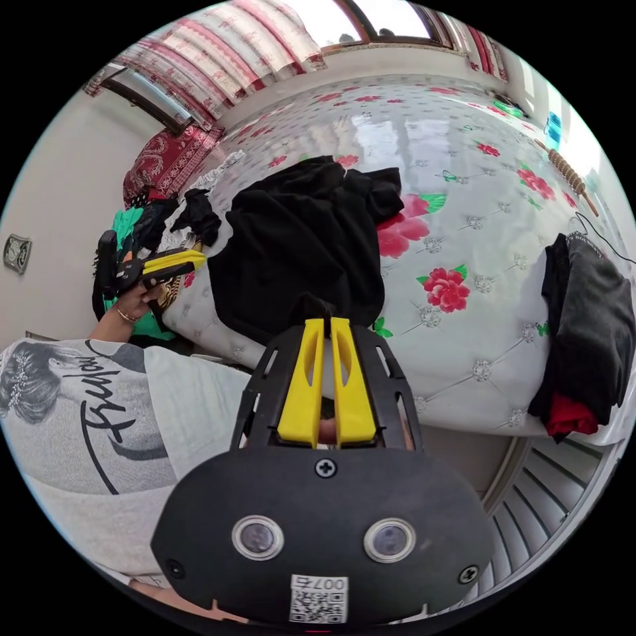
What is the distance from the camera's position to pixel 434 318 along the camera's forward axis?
0.27 meters

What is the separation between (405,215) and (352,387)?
0.40 meters

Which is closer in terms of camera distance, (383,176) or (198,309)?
(383,176)

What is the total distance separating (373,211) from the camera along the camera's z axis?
1.098ft

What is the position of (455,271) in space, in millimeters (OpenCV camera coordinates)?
(246, -92, 268)

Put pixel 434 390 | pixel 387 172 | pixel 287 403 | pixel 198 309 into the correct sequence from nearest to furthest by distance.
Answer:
pixel 287 403 → pixel 434 390 → pixel 387 172 → pixel 198 309

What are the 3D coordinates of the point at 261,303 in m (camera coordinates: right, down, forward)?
(-0.117, -0.045, 0.383)

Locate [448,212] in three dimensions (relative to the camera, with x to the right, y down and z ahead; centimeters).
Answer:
(27.6, -23.1, 28.9)

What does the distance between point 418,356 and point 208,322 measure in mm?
517

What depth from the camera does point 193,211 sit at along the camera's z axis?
62.7 cm

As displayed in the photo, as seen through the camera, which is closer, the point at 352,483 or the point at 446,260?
the point at 352,483

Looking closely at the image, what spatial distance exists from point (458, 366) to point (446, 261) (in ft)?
0.61

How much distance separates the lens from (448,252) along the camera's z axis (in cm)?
27.9

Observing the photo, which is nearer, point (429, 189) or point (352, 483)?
point (352, 483)

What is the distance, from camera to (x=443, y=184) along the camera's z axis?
11.92 inches

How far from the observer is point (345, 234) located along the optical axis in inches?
12.90

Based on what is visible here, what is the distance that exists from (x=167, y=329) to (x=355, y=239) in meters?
0.85

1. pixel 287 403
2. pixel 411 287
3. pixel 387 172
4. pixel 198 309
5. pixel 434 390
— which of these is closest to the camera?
pixel 287 403

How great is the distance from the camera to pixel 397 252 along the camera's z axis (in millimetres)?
319

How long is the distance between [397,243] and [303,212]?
199mm

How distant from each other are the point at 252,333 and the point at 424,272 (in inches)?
14.19

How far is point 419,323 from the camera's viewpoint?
27.9cm

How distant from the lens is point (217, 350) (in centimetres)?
45.1
